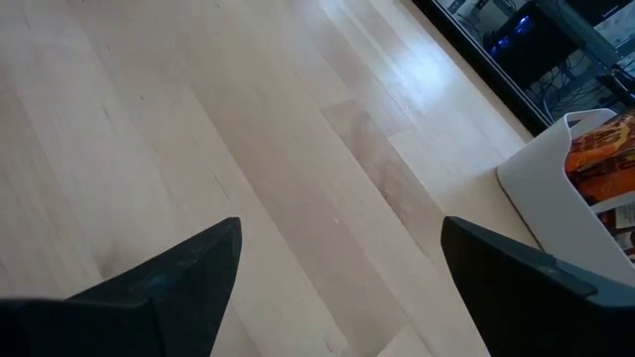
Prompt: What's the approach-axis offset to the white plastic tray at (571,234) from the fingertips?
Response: 16.2 centimetres

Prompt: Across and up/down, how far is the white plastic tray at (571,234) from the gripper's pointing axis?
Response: Right by 22.7 centimetres; down by 9.5 centimetres

